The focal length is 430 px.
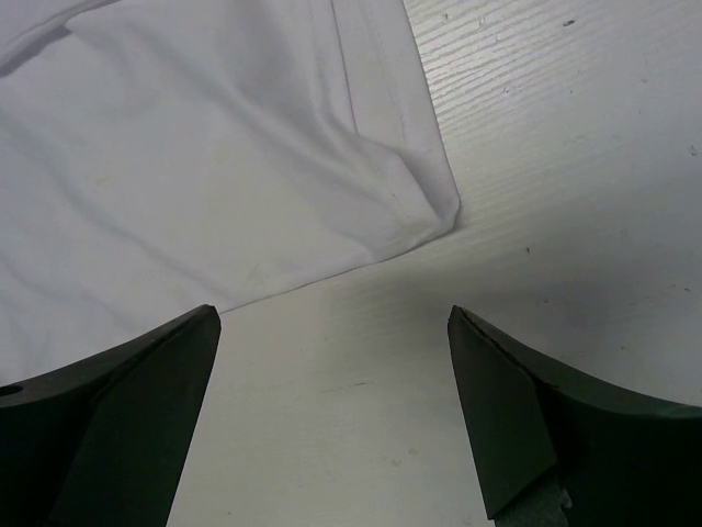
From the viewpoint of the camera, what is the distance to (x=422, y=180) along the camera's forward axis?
0.700 feet

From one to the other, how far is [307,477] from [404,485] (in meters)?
0.068

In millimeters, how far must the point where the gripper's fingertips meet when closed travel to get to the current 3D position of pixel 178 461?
64

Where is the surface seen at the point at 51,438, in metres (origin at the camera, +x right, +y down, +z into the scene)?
(-0.048, 0.027, 0.067)

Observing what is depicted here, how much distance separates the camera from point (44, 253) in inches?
12.53

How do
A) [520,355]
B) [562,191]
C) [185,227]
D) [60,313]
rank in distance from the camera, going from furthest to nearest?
[60,313] > [185,227] > [562,191] > [520,355]

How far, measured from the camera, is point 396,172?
216 millimetres

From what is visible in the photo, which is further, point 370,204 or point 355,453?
point 355,453

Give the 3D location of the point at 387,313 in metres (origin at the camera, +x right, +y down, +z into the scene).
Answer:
(0.020, 0.024, 0.240)

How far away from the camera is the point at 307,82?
21.9cm

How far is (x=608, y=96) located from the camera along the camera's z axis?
179mm

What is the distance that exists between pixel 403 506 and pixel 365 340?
0.379 feet

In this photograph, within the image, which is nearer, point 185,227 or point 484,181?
point 484,181

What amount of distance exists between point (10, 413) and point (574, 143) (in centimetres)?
20.9

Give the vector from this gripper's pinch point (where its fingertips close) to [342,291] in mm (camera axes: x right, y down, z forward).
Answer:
(1, -4, 96)

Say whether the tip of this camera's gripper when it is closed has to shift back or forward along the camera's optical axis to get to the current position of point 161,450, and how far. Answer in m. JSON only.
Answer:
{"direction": "back", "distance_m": 0.043}

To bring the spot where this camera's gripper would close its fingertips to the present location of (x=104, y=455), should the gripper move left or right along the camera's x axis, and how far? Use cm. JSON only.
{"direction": "left", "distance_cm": 4.1}

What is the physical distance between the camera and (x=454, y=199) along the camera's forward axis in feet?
0.692

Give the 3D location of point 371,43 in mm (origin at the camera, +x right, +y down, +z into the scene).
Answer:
(10, -108, 204)

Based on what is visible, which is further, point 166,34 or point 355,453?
point 355,453

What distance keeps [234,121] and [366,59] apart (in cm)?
8.1

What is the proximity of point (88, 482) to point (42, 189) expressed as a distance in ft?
0.978

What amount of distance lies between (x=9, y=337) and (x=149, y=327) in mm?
160

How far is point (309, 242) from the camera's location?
243 mm

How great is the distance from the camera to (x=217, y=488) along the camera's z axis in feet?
1.073

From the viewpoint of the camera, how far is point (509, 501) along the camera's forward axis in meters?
0.096

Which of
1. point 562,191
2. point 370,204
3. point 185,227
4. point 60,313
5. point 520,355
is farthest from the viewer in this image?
point 60,313
